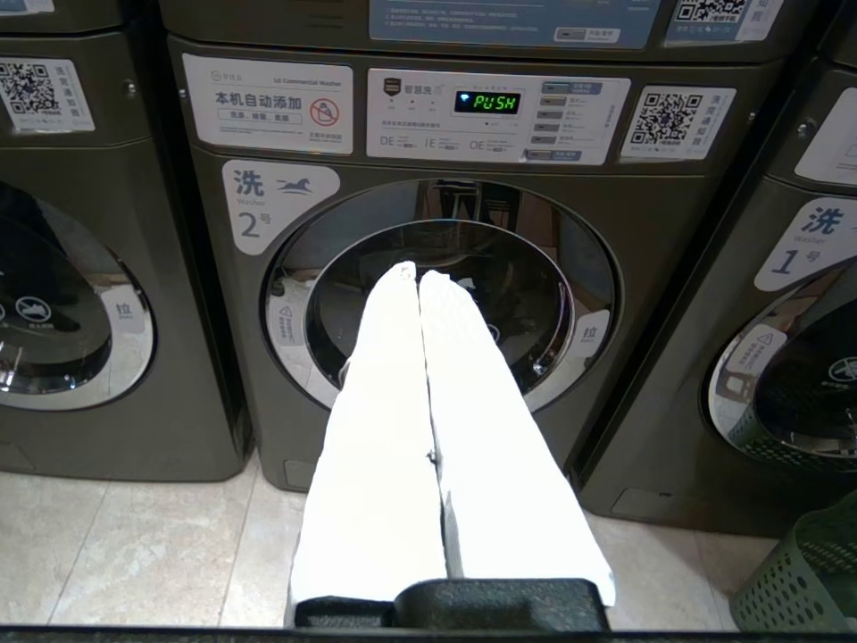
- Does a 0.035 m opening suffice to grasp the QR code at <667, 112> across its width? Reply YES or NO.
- NO
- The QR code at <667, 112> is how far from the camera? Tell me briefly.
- The QR code at <667, 112> sits 0.643 m from the camera.
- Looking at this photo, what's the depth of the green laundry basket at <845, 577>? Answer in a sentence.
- The image puts the green laundry basket at <845, 577> at a depth of 1.189 m.
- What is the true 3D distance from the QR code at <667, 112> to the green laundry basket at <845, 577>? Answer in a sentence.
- The segment joining the QR code at <667, 112> and the green laundry basket at <845, 577> has a length of 1.128 m.
